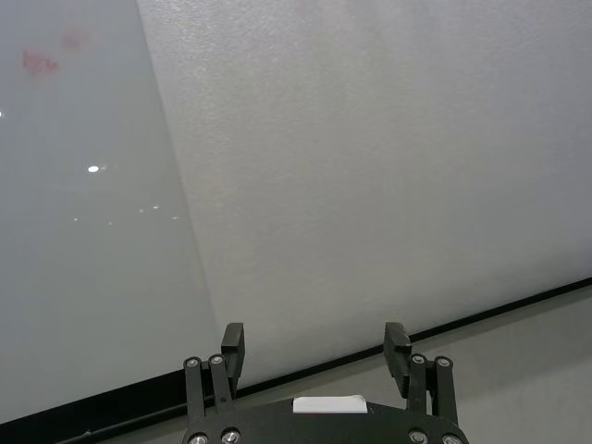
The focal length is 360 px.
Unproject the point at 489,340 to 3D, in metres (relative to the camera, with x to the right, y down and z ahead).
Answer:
(0.321, 0.187, 0.585)

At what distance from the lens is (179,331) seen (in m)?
0.483

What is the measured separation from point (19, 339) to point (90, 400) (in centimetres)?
11.8

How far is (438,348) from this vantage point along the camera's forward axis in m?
0.567

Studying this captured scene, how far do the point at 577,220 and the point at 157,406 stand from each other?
731 millimetres

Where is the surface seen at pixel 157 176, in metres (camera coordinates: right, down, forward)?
(-0.187, -0.069, 0.505)

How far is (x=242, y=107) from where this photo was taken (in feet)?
1.738

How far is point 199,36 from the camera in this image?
1.716 ft

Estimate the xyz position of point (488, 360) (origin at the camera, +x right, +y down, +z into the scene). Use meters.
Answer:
(0.317, 0.216, 0.579)

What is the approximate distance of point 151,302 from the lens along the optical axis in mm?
483

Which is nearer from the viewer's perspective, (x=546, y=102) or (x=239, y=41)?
(x=239, y=41)

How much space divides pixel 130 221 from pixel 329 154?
0.299 m

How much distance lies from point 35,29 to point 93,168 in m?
0.207

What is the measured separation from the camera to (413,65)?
57.4 cm

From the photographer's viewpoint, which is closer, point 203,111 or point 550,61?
point 203,111

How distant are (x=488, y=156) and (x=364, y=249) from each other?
273mm

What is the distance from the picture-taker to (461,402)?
1.837 feet

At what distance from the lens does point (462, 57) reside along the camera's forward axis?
23.26 inches

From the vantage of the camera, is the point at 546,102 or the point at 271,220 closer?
the point at 271,220

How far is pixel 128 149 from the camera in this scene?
501 millimetres

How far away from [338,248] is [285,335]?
5.78 inches
